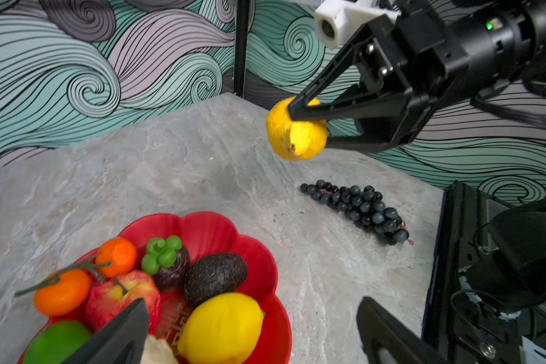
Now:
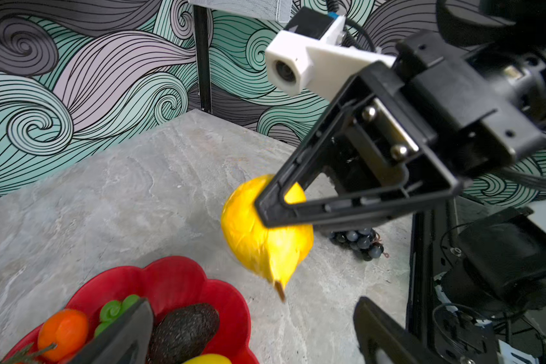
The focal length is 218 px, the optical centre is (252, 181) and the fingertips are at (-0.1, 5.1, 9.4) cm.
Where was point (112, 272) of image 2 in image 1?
[153, 217]
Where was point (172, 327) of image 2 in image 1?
[208, 266]
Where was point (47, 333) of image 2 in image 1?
[104, 252]
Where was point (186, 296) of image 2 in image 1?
[218, 246]
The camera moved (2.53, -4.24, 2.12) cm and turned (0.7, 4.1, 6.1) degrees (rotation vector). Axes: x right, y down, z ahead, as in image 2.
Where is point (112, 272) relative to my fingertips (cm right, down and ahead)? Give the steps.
Match in image 1: (153, 217)
Lens distortion: small, but non-square pixels can throw off triangulation
Estimated depth ≈ 28.1 cm
Right of the camera ≈ -18.1 cm
Down from the camera ≈ 11.0 cm
From the fingertips = (right, down, depth) - fingertips = (-18.1, 11.0, 28.1) - (-0.1, 5.1, 9.4) = (-18.0, 5.9, 18.7) cm
If I closed now, would that point be between the fingertips? no
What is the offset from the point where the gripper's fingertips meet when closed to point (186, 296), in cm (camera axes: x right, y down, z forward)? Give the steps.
Match in image 1: (218, 246)
Lens distortion: small, but non-square pixels can throw off triangulation
Estimated depth ≈ 29.5 cm
Right of the camera ≈ -9.0 cm
Down from the camera ≈ 14.5 cm
From the fingertips = (right, down, depth) - fingertips = (-9.0, 14.5, 29.5) - (-0.1, 5.1, 9.4) = (-8.9, 9.4, 20.1) cm
If I closed now, would that point be between the fingertips? no
